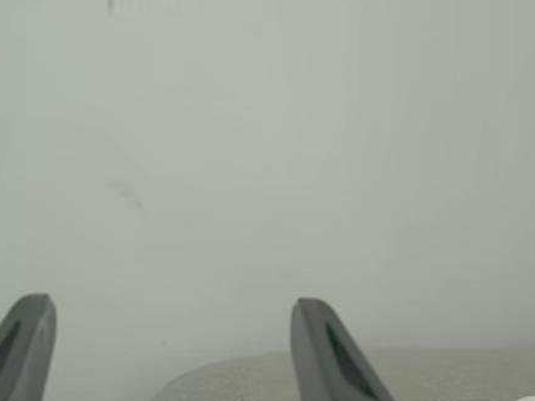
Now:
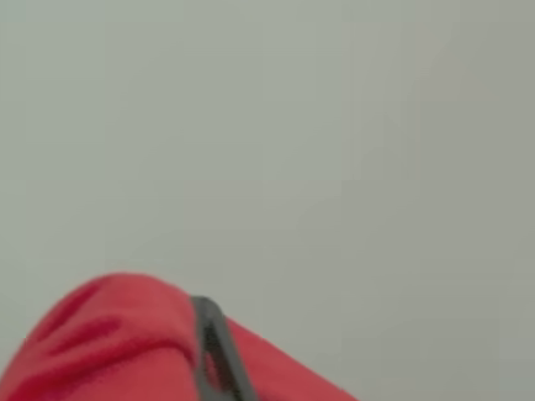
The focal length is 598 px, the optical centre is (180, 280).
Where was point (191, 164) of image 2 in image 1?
out of view
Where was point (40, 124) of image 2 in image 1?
out of view
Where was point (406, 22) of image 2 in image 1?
out of view
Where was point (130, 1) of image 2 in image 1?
out of view
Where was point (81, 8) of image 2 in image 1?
out of view
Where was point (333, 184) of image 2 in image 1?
out of view
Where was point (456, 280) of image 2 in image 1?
out of view
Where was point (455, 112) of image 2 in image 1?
out of view
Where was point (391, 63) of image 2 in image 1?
out of view
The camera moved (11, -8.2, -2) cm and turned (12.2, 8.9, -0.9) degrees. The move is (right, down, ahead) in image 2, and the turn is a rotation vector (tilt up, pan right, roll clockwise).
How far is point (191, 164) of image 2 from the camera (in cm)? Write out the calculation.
Match in image 1: out of view, so can't triangulate
Estimated depth ≈ 57.6 cm
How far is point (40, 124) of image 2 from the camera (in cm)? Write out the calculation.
Match in image 1: out of view, so can't triangulate
Estimated depth ≈ 53.4 cm
